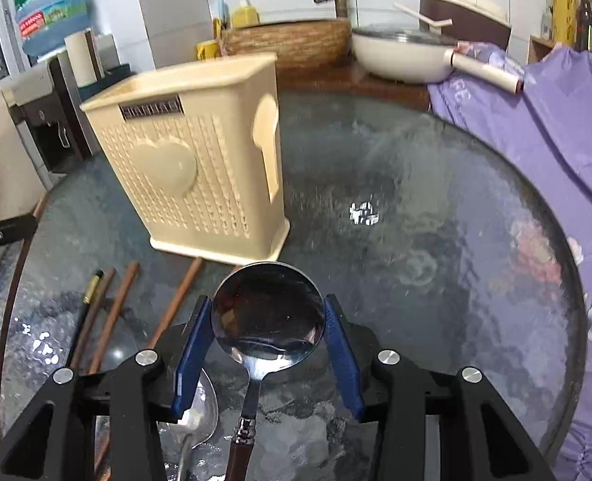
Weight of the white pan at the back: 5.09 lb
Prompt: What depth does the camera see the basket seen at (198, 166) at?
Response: 18.1 cm

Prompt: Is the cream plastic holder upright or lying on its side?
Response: Upright

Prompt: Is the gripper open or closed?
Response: The gripper is open, with a gap between its two blue-tipped fingers.

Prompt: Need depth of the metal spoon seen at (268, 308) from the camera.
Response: 11.4 cm

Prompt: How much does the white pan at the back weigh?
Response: 5.09 lb

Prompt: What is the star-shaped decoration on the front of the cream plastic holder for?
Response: The decoration on the front of the cream holder is a heart, not a star.

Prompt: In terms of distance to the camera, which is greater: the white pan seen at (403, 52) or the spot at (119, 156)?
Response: the white pan seen at (403, 52)

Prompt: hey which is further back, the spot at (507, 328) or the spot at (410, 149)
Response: the spot at (410, 149)

